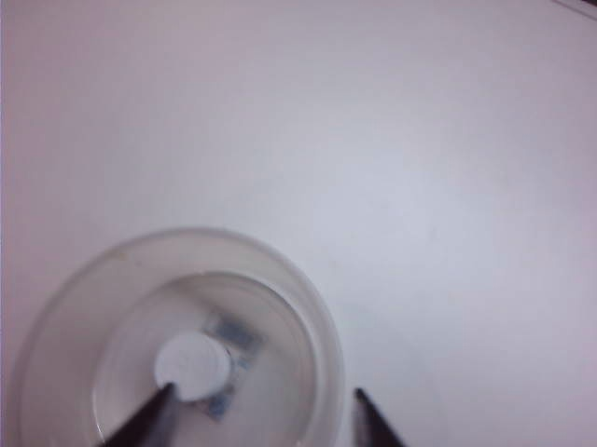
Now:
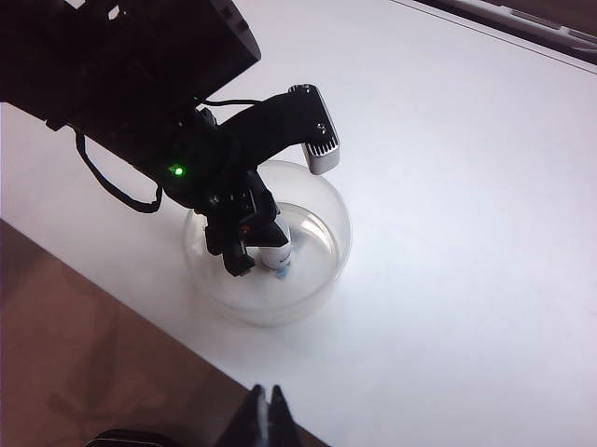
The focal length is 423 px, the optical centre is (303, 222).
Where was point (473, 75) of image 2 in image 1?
[543, 69]
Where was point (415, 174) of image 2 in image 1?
[448, 235]
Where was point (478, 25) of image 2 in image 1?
out of view
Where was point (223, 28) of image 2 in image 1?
moved
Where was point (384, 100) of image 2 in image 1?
[404, 101]
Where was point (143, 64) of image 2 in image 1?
moved
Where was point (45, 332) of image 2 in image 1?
out of view
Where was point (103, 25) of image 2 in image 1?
moved
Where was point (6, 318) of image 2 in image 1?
out of view
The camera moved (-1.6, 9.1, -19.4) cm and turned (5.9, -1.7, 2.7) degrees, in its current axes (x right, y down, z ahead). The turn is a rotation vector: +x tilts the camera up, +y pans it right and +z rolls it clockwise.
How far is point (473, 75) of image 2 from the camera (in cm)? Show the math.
In image 1: (543, 69)
Lens distortion: small
Without the rotation = (543, 69) rotated by (-5.9, 1.7, -2.7) degrees = (545, 103)
Shift in x = 545 − 473 = 72 px
Pixels from centre = 545 − 303 = 242 px
Depth = (focal length × move right − pixels from centre × move ahead) ÷ shift = (423 × (-1.6) − 242 × (-19.4)) ÷ 72 = (-676.8 − (-4694.8)) ÷ 72 = 4018 ÷ 72 = 55.8 cm
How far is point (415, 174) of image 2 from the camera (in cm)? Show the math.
In image 1: (448, 235)
Lens distortion: small
Without the rotation = (448, 235) rotated by (-5.9, 1.7, -2.7) degrees = (465, 272)
Shift in y = 272 − 174 = 98 px
Pixels from centre = 272 − 222 = 50 px
Depth = (focal length × move down − pixels from centre × move ahead) ÷ shift = (423 × 9.1 − 50 × (-19.4)) ÷ 98 = (3849.3 − (-970)) ÷ 98 = 4819.3 ÷ 98 = 49.2 cm
